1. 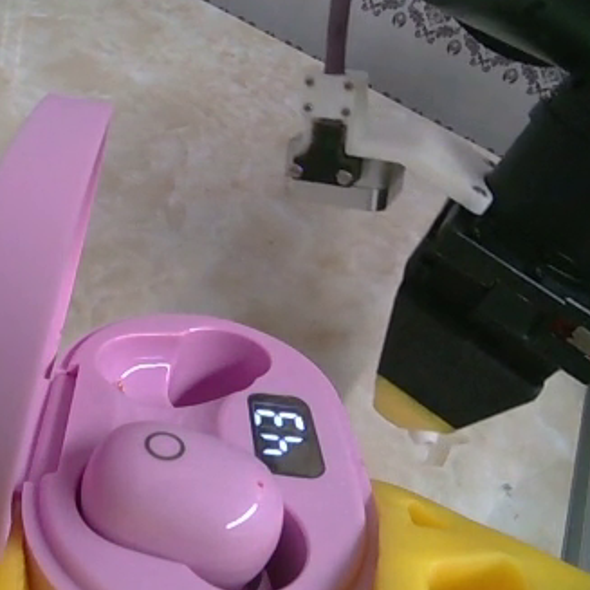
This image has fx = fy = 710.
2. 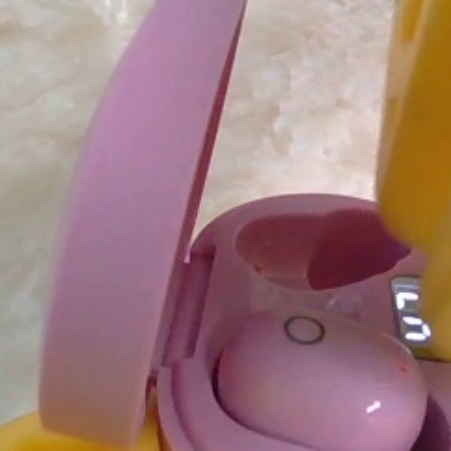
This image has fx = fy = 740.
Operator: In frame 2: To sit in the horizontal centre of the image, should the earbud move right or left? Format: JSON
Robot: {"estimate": "left"}
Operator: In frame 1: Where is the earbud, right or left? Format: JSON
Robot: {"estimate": "left"}
